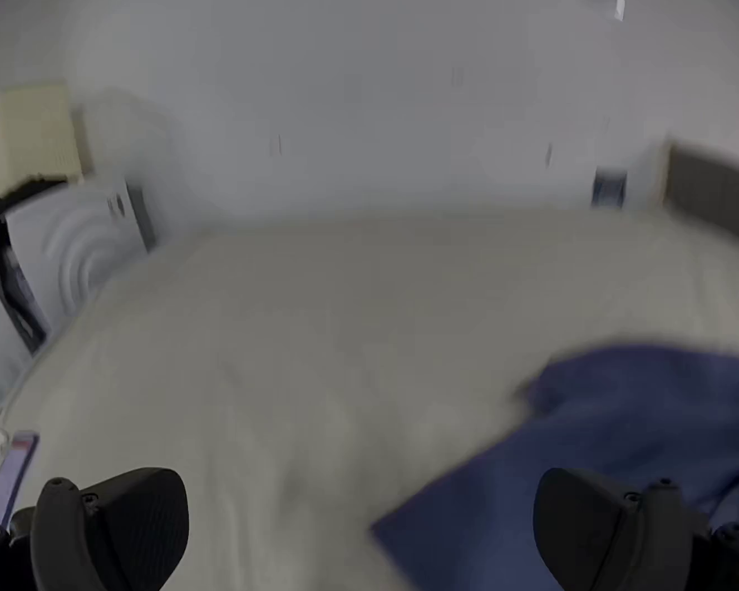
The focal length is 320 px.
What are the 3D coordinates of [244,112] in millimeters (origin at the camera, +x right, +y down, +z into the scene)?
(-430, -646, 935)

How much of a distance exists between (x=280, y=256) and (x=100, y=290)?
52.1 centimetres

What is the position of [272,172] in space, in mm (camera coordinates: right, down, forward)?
(-346, -447, 1054)

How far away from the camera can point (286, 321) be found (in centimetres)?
38.5

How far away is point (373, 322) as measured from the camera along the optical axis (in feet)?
1.18

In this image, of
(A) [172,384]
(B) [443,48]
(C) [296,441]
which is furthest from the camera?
(B) [443,48]

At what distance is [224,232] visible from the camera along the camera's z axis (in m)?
0.78

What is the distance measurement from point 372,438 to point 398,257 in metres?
0.32

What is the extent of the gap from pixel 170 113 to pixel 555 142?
1427 millimetres

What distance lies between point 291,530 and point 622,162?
1.54 m

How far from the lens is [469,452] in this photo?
210 mm

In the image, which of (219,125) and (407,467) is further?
(219,125)

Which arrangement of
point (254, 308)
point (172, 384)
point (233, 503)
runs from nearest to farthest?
point (233, 503) → point (172, 384) → point (254, 308)

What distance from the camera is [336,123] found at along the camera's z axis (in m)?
0.97

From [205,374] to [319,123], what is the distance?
0.94 meters

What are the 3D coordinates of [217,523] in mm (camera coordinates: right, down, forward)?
(-114, 170, 178)

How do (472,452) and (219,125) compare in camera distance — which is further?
(219,125)

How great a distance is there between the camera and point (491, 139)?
97.9 centimetres

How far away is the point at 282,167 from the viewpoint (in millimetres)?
1046

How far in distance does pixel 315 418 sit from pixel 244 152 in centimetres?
105.9

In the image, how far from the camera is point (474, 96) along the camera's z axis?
906mm

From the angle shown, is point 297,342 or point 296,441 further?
point 297,342

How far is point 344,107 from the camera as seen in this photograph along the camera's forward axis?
939mm
